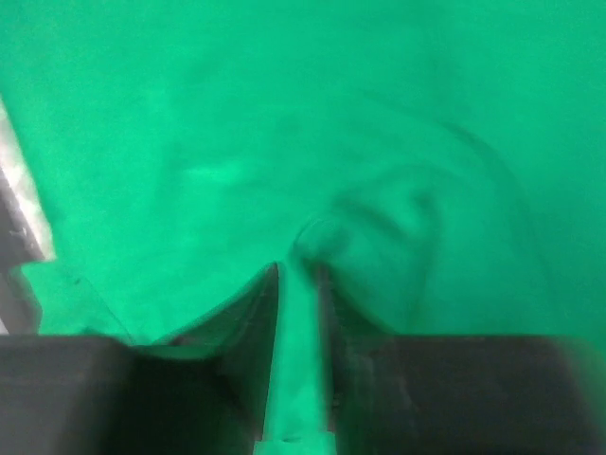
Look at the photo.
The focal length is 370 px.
Comparing how far the surface at [546, 225] and the surface at [34, 93] are from the camera, the farther is the surface at [34, 93].
From the viewpoint of this photo, the surface at [341, 30] is 15.1 centimetres away.
The distance from the camera to the surface at [108, 217] is 25.5 centimetres.
The surface at [561, 84] appears at a camera distance of 12.3 centimetres.
distance from the surface at [265, 160] to the surface at [108, 217] is roughly 13.8 centimetres
The range from the camera to the surface at [152, 306] is 26.2 centimetres.
The range from the camera to the surface at [265, 160] is 18.6 centimetres.
The distance from the surface at [546, 225] to the surface at [341, 30] is 11.0 centimetres.
